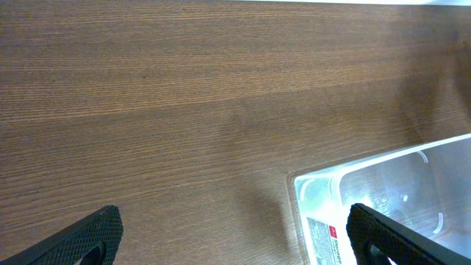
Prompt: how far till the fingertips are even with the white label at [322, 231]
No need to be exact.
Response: 13 cm

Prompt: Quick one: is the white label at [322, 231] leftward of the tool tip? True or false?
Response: False

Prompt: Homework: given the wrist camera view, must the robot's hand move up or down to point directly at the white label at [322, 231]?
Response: Down

